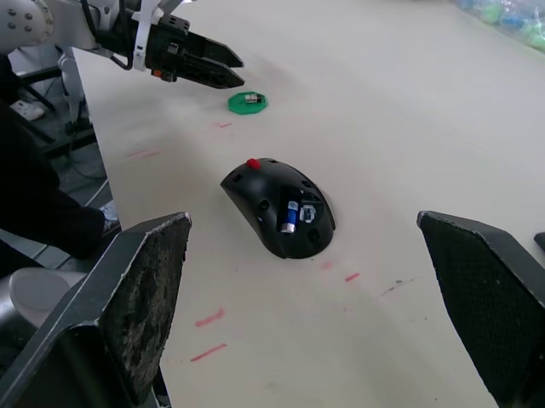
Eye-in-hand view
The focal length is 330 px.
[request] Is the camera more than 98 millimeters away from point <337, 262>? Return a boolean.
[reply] True
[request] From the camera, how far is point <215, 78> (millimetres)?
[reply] It's 391 millimeters away.
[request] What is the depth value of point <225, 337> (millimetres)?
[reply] 203 millimeters, roughly.
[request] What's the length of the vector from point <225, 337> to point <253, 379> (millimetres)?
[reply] Around 31 millimeters.
